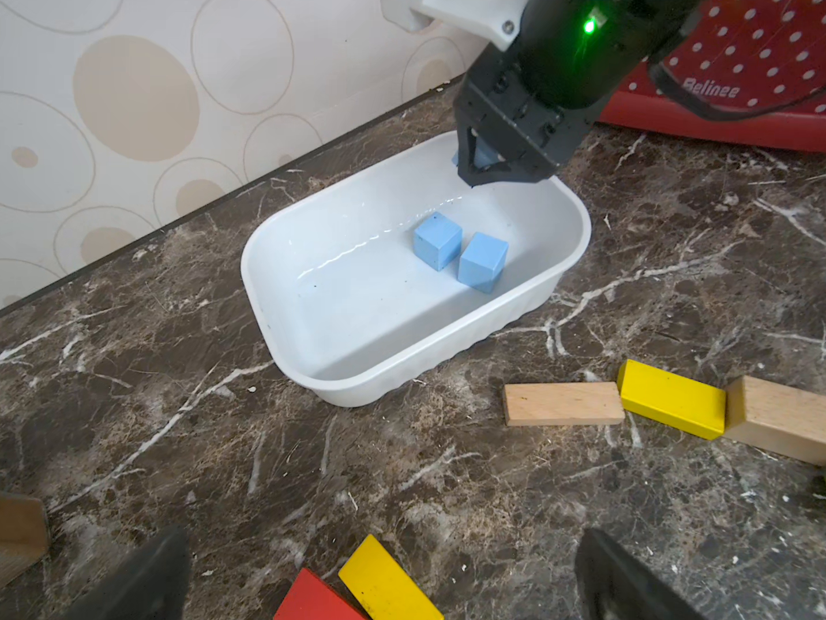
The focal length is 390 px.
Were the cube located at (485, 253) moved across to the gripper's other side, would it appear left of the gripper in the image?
yes
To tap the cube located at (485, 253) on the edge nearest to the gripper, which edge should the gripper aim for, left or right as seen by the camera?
left
